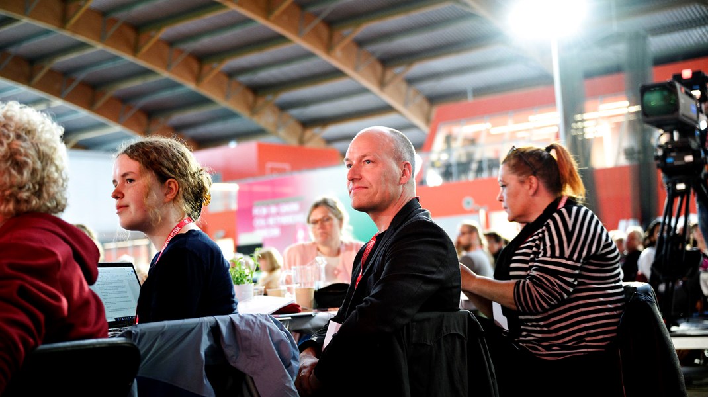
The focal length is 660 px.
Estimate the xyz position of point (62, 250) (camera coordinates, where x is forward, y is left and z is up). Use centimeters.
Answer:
(117, 51, -9)

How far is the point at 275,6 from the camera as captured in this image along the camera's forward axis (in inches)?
500

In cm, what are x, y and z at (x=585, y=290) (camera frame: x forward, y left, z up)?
(208, -73, -29)

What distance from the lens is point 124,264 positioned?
6.85 feet

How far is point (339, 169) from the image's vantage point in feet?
43.0

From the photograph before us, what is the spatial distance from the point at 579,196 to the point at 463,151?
11241 mm

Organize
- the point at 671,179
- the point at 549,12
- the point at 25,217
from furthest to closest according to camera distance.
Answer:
the point at 549,12, the point at 671,179, the point at 25,217

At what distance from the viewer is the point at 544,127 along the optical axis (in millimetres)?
13617

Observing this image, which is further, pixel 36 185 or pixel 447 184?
pixel 447 184

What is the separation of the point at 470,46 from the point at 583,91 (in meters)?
4.90

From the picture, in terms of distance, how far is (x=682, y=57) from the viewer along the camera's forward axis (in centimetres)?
1446

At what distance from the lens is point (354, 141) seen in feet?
6.39

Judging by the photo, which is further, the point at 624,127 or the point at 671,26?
the point at 671,26

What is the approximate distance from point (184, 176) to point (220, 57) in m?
14.5

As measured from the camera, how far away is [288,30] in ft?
43.3

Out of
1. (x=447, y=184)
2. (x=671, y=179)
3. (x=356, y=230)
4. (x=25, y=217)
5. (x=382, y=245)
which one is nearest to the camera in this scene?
(x=25, y=217)

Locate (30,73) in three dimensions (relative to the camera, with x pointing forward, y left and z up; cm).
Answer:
(1577, 770, 297)

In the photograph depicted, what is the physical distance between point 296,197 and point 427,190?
2695 mm

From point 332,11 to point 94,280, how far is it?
1304 cm

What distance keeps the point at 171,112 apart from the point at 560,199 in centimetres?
1842

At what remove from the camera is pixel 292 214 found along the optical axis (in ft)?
45.2

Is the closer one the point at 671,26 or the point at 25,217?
the point at 25,217

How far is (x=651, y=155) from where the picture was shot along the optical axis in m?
10.3
